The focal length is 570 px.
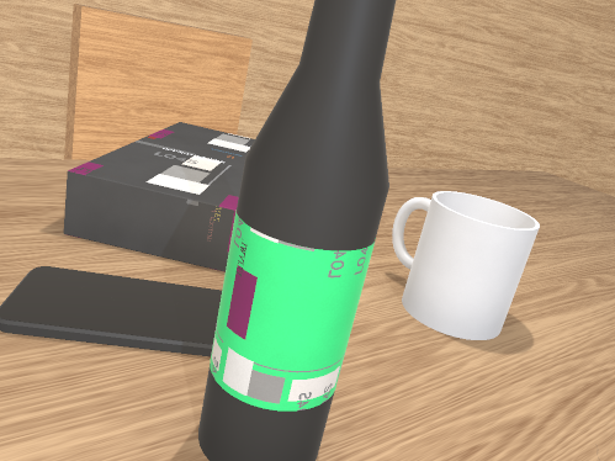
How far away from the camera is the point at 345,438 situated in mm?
292

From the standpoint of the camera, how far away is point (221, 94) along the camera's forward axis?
1908 mm

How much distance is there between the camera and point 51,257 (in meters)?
0.411

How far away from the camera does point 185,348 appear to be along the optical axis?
1.083 ft

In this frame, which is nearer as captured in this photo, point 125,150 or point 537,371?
point 537,371

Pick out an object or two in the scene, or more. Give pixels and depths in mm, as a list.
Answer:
- phone (111, 311): 345 mm
- mug (464, 263): 406 mm
- bottle (305, 229): 211 mm

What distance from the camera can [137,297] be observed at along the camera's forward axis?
1.201 feet

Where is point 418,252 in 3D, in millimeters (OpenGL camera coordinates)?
(87, -17, -441)

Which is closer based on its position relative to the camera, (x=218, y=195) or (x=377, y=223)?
(x=377, y=223)

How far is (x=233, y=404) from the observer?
24.3 cm

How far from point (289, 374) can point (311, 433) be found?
0.039 meters

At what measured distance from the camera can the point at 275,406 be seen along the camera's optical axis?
9.36 inches

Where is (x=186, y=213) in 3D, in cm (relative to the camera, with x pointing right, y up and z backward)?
(-9.1, 1.3, -43.3)

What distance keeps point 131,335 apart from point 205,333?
42 millimetres

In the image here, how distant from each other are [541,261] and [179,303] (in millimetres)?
442

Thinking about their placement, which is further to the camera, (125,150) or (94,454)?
(125,150)

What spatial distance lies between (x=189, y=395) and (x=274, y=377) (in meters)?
0.086

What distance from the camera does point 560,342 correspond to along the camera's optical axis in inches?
17.80
